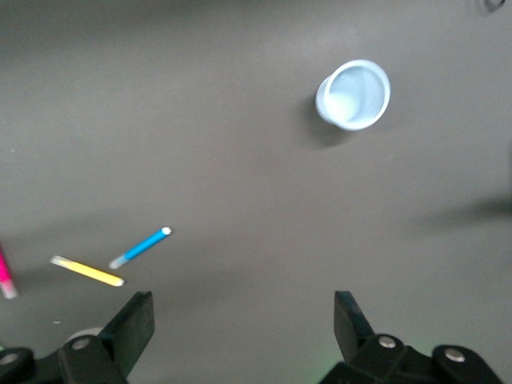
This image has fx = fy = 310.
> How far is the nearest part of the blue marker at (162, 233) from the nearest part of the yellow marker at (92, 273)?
1.1 cm
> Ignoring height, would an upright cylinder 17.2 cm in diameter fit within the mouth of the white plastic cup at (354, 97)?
no
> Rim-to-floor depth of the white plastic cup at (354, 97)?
9.7 cm
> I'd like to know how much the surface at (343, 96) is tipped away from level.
5 degrees
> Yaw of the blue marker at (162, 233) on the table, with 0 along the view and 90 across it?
55 degrees
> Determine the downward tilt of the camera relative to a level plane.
78 degrees
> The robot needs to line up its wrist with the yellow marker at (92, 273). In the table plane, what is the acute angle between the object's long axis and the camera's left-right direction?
20 degrees
